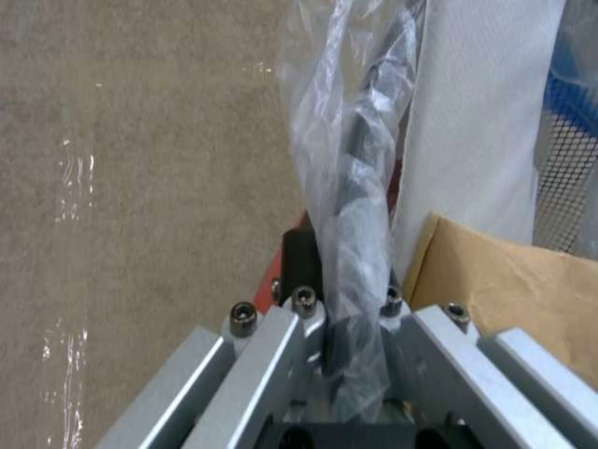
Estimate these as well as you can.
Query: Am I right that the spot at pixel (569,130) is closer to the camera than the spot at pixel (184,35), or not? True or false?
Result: True
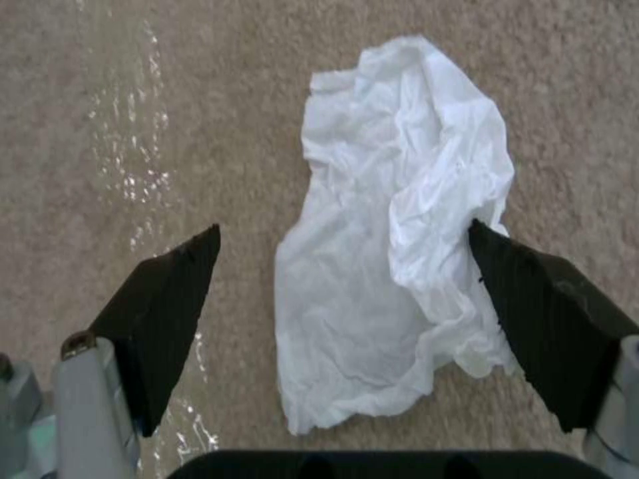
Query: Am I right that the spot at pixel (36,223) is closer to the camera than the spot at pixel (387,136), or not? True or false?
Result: False
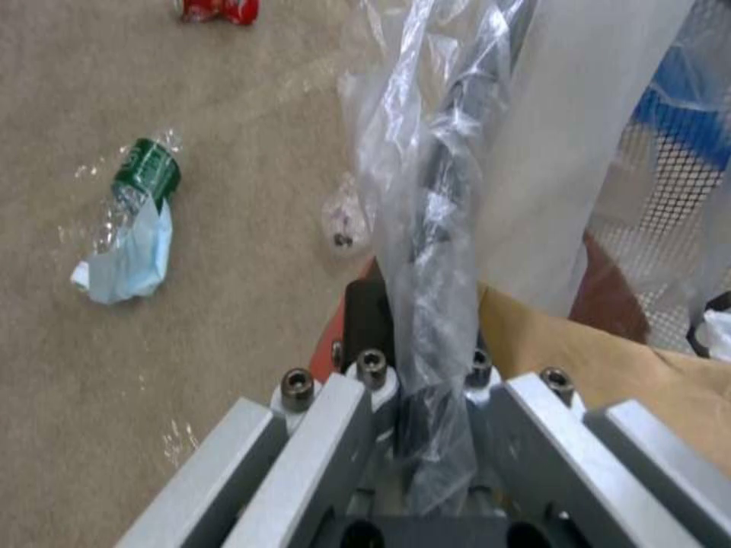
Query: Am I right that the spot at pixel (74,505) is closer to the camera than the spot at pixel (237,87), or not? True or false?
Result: True
